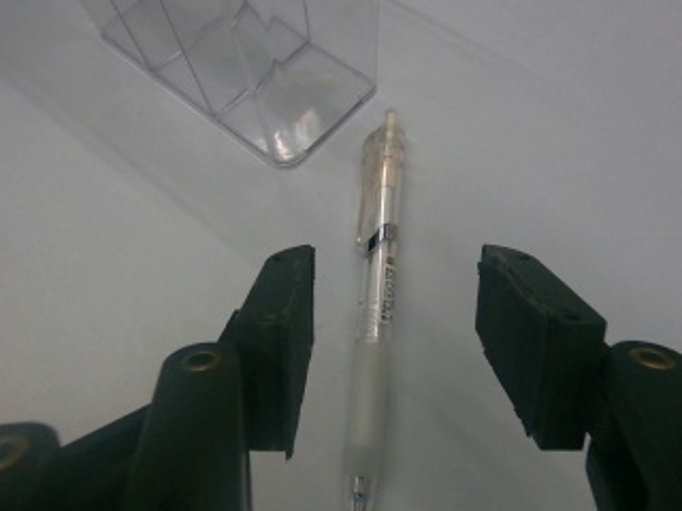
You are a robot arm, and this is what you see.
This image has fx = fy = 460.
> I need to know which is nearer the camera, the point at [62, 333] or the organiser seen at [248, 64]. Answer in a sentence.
The point at [62, 333] is closest.
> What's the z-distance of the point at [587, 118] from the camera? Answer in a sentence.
Its depth is about 18.6cm.
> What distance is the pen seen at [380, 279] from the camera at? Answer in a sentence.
The pen seen at [380, 279] sits about 15.7cm away.
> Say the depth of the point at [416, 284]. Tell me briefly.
Roughly 16.2cm.
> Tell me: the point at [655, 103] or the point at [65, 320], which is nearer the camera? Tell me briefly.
The point at [65, 320].
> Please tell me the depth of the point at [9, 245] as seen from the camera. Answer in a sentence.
The point at [9, 245] sits about 17.6cm away.
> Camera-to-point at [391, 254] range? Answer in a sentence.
Its depth is about 16.1cm.
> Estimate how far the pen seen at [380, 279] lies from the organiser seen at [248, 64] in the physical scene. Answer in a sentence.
It comes to 11.9cm.
